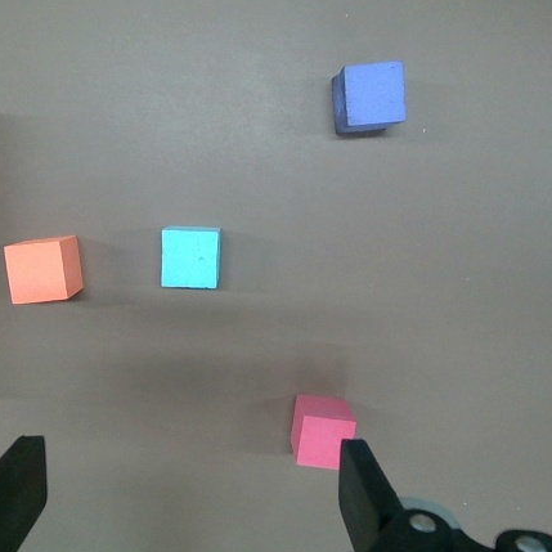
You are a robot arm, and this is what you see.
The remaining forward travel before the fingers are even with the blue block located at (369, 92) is 34.9 centimetres.
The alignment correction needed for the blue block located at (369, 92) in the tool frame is 15.2 centimetres right and 20.1 centimetres up.
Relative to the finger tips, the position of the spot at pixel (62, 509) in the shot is lower.
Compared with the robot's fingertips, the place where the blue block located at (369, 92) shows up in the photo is higher.
